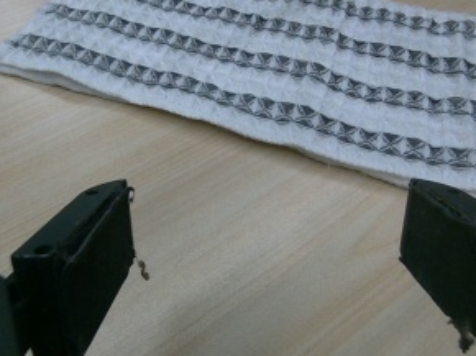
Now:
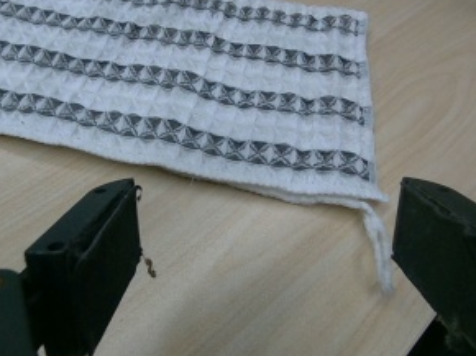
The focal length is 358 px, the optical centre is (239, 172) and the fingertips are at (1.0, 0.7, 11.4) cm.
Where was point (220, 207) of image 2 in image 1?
[353, 192]
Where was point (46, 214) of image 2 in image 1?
[189, 181]
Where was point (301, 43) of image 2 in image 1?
[424, 45]
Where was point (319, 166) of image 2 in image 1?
[453, 162]
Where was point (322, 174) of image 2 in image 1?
[458, 170]
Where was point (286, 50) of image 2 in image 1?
[409, 50]
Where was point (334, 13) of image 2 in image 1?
[456, 19]
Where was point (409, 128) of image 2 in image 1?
out of view
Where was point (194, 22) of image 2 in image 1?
[316, 18]
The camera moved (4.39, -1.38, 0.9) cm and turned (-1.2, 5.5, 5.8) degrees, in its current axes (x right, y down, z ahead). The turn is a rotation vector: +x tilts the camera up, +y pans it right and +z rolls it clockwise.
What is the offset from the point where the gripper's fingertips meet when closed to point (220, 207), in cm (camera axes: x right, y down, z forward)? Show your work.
Match in image 1: (353, 192)
Lens distortion: small
Without the rotation = (353, 192) rotated by (1.2, -5.5, -5.8) degrees = (317, 174)
Parallax in x = 317 − 220 = 97 px
Pixels from centre = 317 − 239 = 78 px
Depth = (focal length × move right − pixels from centre × move ahead) ÷ parallax = (358 × 4.39 − 78 × 0.9) ÷ 97 = (1571.62 − 70.2) ÷ 97 = 1501.42 ÷ 97 = 15.5 cm
Right of the camera = (x − centre x) × depth ÷ focal length = (220 − 239) × 15.5 ÷ 358 = -0.8 cm
Down from the camera = (y − centre y) × depth ÷ focal length = (207 − 172) × 15.5 ÷ 358 = 1.5 cm
From the fingertips = (right, down, depth) − fingertips = (-0.8, 1.5, 15.5) − (1.0, 0.7, 11.4) = (-1.8, 0.8, 4.1) cm
Between the fingers? no
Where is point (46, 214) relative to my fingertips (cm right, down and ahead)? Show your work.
Match in image 1: (189, 181)
Lens distortion: small
Without the rotation = (189, 181) rotated by (1.2, -5.5, -5.8) degrees = (154, 180)
Parallax in x = 154 − 46 = 108 px
Pixels from centre = 154 − 239 = -85 px
Depth = (focal length × move right − pixels from centre × move ahead) ÷ parallax = (358 × 4.39 − (-85) × 0.9) ÷ 108 = (1571.62 − (-76.5)) ÷ 108 = 1648.12 ÷ 108 = 15.3 cm
Right of the camera = (x − centre x) × depth ÷ focal length = (46 − 239) × 15.3 ÷ 358 = -8.2 cm
Down from the camera = (y − centre y) × depth ÷ focal length = (214 − 172) × 15.3 ÷ 358 = 1.8 cm
From the fingertips = (right, down, depth) − fingertips = (-8.2, 1.8, 15.3) − (1.0, 0.7, 11.4) = (-9.2, 1.1, 3.9) cm
Between the fingers? no
